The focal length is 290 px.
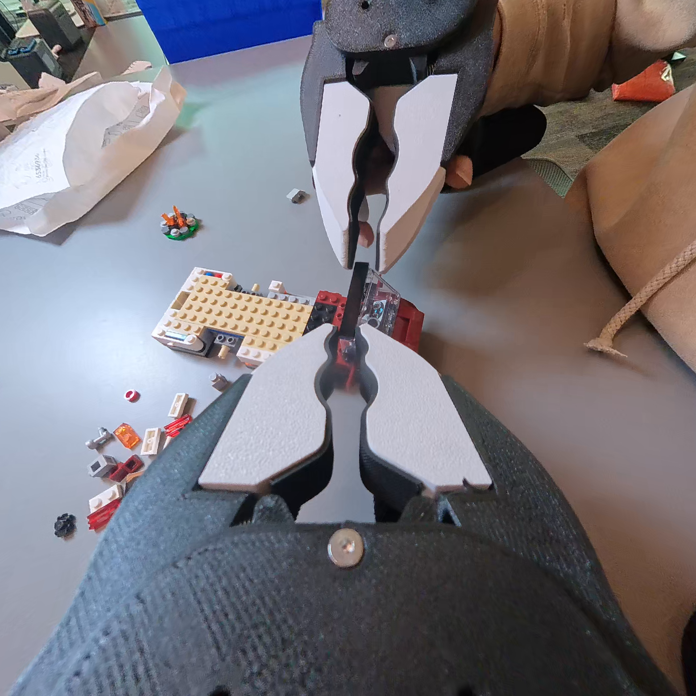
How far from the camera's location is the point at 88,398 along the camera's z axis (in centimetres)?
20.5

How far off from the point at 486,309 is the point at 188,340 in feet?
0.695

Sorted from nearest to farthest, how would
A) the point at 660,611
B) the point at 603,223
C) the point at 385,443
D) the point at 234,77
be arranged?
the point at 385,443 → the point at 660,611 → the point at 603,223 → the point at 234,77

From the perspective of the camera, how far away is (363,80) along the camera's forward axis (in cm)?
15.2

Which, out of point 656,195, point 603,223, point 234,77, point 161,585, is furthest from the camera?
point 234,77

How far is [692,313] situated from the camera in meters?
0.169

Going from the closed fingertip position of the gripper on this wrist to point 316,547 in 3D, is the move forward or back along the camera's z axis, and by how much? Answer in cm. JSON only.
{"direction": "back", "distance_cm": 9.4}

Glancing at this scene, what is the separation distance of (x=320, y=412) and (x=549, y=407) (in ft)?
0.547

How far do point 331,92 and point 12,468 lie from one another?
29.5 cm

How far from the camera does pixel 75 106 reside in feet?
0.957

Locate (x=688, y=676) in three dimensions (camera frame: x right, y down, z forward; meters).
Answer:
(0.144, 0.139, 0.123)

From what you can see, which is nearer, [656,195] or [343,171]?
[343,171]

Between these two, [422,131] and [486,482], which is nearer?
[486,482]

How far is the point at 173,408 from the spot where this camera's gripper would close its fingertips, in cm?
13.4

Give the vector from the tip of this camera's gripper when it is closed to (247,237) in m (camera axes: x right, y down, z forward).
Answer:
(-0.092, -0.092, 0.125)

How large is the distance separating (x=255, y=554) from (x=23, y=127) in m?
0.577

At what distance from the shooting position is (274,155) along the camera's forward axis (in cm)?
32.7

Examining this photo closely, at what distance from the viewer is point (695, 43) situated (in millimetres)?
234

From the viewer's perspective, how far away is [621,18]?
232 millimetres

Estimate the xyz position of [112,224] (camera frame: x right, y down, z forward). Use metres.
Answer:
(-0.235, -0.123, 0.291)

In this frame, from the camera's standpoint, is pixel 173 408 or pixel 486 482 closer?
pixel 486 482

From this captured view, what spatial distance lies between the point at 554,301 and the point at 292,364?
0.690ft

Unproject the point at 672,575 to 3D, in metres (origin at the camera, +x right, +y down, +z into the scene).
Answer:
(0.156, 0.109, 0.140)

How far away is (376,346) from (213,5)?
2.259 feet

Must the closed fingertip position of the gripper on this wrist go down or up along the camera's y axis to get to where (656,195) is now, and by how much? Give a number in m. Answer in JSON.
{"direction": "up", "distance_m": 0.088}

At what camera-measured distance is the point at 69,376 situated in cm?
21.4

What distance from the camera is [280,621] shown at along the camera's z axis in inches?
1.65
